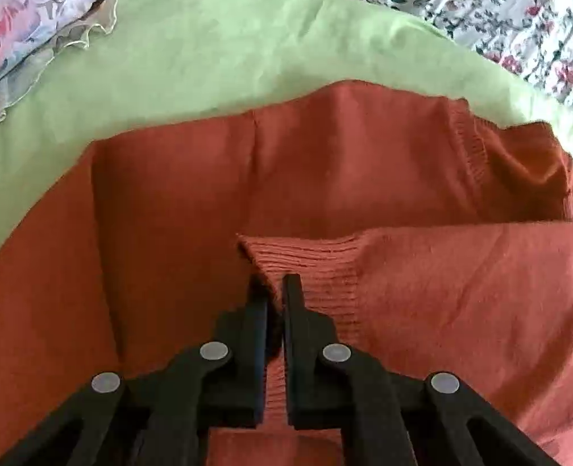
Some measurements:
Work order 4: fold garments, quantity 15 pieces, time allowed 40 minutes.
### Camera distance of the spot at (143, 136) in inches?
The depth is 7.4 inches.

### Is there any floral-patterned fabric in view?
Yes, there is floral-patterned fabric near the upper corners.

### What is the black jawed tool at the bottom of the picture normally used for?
It is a gripper, normally used for grasping and picking things up.

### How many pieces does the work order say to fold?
15 pieces

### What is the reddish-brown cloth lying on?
It is lying on a light green fabric surface.

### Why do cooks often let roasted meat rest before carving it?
Resting helps the meat keep more of its juices when it is cut.

